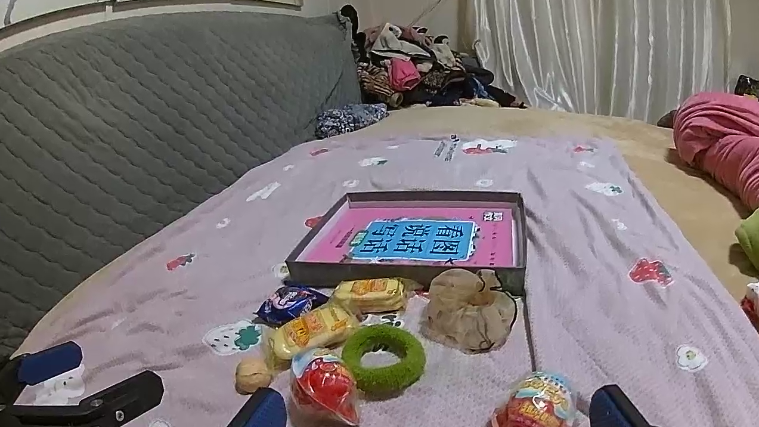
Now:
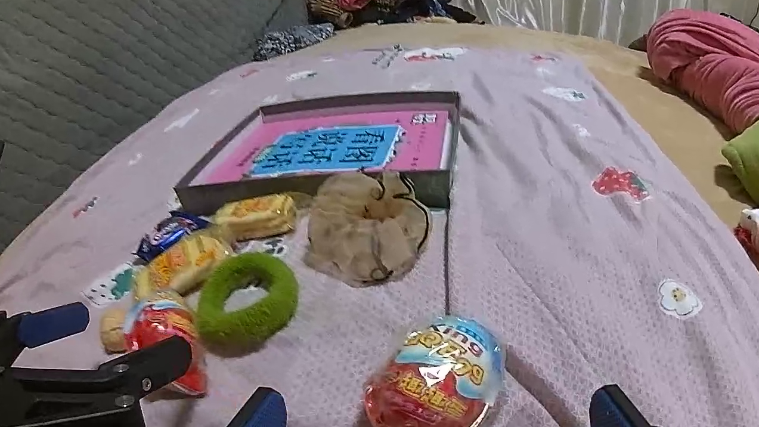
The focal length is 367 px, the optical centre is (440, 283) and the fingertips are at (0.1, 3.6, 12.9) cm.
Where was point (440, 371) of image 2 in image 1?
[545, 401]
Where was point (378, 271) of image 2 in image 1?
[484, 343]
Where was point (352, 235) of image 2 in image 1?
[463, 317]
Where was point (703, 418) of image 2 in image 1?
out of view
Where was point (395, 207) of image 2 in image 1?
[490, 296]
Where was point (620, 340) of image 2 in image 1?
[650, 387]
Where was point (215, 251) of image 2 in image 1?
[347, 321]
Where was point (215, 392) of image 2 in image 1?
[365, 425]
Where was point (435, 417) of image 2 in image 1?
out of view
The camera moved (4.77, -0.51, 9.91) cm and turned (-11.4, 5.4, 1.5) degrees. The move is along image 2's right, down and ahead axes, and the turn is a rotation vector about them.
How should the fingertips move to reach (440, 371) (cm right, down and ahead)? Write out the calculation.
In image 1: (545, 401)
Lens distortion: too large to triangulate
Depth ≈ 14.2 cm
Right of the camera = (x - centre x) · depth / focal length = (440 - 440) · 14.2 / 367 = 0.0 cm
Down from the camera = (y - centre y) · depth / focal length = (371 - 283) · 14.2 / 367 = 3.4 cm
Offset = (right, down, depth) - fingertips = (0.0, 3.4, 14.2) - (0.1, 3.6, 12.9) = (-0.1, -0.2, 1.3) cm
Between the fingers? maybe
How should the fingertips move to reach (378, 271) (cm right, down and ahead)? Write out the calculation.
In image 1: (484, 343)
Lens distortion: small
With the camera's turn undone = (484, 343) rotated by (11.4, -5.4, -1.5) degrees = (449, 269)
Disparity in x = 449 - 378 = 71 px
Pixels from centre = 449 - 440 = 9 px
Depth = (focal length · move right - pixels from centre · move ahead) / disparity = (367 · 4.77 - 9 · 9.91) / 71 = (1750.59 - 89.19) / 71 = 1661.4 / 71 = 23.4 cm
Right of the camera = (x - centre x) · depth / focal length = (378 - 440) · 23.4 / 367 = -4.0 cm
Down from the camera = (y - centre y) · depth / focal length = (271 - 283) · 23.4 / 367 = -0.8 cm
Offset = (right, down, depth) - fingertips = (-4.0, -0.8, 23.4) - (0.1, 3.6, 12.9) = (-4.1, -4.4, 10.5) cm
Between the fingers? no
